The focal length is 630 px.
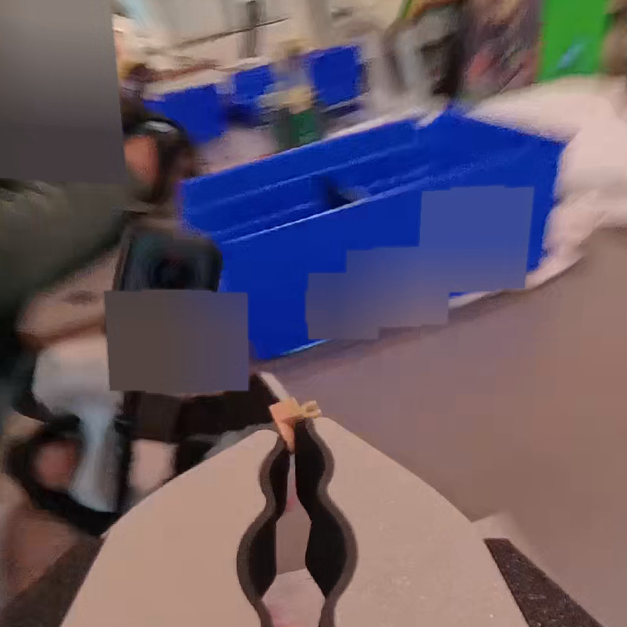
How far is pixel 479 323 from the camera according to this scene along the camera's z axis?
507mm

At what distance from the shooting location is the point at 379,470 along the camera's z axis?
4.23 inches

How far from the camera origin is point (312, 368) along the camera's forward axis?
0.499m

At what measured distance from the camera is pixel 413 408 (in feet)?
1.367

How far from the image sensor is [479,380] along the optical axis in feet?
1.414

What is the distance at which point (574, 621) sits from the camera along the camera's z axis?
7.4 centimetres

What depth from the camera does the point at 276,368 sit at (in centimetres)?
51.1
